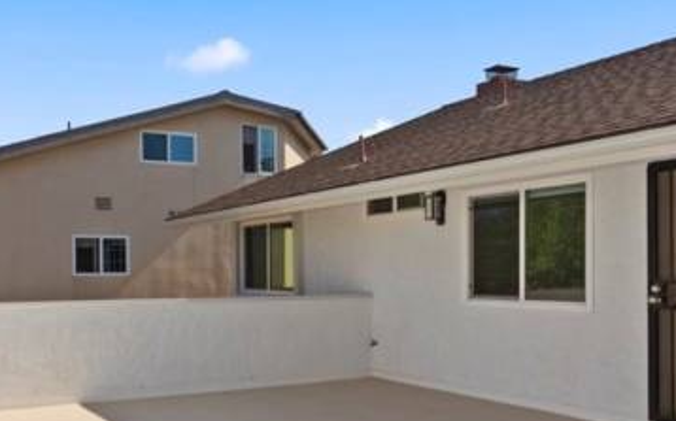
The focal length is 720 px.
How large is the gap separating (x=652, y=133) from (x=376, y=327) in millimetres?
4955

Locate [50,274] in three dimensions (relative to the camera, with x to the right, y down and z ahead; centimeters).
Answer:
(-605, 134, 1428)

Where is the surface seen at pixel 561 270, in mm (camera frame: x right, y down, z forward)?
(2260, 667, 7883)

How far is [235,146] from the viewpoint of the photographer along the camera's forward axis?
1711cm

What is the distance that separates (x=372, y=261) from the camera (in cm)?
1048

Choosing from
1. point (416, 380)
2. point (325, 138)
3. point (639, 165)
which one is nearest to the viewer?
point (639, 165)

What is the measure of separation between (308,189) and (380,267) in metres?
1.51

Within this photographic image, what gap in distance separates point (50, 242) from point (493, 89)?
9085 mm

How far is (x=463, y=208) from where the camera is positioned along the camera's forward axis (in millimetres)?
8949

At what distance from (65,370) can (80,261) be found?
7.29m

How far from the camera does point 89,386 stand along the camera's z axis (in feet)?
26.4

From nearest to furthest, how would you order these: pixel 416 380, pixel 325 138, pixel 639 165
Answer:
1. pixel 639 165
2. pixel 416 380
3. pixel 325 138

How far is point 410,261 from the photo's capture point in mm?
9758

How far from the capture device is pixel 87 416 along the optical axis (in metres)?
7.23

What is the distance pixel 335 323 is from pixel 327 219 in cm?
205

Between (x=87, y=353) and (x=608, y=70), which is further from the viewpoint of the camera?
(x=608, y=70)

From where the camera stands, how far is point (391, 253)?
33.2 feet

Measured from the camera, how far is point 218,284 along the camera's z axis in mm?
16786

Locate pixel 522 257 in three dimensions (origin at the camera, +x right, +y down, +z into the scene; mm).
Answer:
(1954, 556, 8259)

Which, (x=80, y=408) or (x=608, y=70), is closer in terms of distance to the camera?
(x=80, y=408)

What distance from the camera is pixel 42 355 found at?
7772 millimetres

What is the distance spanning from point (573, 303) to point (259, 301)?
379cm

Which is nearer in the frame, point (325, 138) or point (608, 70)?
point (608, 70)
